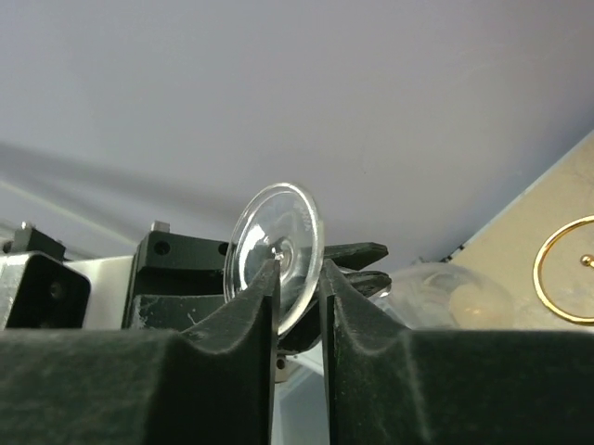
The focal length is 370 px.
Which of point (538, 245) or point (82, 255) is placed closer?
point (538, 245)

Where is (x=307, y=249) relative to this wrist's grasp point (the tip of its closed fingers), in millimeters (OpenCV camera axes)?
(3, -7, 0)

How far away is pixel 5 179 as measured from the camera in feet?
2.008

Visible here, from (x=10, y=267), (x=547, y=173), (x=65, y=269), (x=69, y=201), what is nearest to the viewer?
(x=10, y=267)

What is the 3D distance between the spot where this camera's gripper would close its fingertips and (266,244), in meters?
0.029

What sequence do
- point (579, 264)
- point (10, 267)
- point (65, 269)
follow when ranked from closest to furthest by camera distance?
1. point (10, 267)
2. point (65, 269)
3. point (579, 264)

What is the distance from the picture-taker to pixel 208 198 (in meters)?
0.644

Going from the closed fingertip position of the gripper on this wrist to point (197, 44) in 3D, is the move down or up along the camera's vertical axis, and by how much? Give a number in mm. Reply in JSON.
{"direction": "up", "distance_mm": 267}

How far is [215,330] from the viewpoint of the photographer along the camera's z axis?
0.077 metres

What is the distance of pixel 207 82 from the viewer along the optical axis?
1.727 ft

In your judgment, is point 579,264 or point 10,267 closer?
point 10,267

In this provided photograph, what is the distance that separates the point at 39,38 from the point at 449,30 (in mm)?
555

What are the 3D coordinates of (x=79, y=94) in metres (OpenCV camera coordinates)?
(-0.329, -0.196, 0.530)

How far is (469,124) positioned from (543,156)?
15.2 cm

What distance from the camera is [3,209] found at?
2.125ft

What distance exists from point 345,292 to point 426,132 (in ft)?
1.769

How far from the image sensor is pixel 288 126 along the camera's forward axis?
0.570 metres

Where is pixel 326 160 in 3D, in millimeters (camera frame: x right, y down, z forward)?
(38, -111, 608)

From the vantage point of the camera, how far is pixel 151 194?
0.636 meters

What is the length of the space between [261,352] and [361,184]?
56.0 centimetres

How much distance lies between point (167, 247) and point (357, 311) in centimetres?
12.9

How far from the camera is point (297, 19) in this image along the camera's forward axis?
480mm

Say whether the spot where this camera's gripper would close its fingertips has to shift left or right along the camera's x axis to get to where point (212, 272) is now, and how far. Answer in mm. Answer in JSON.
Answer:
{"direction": "left", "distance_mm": 46}

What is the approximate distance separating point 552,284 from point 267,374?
53.0cm

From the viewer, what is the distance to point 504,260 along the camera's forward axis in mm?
580

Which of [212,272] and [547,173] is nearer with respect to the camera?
[212,272]

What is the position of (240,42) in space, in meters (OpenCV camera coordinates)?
(-0.085, -0.253, 0.495)
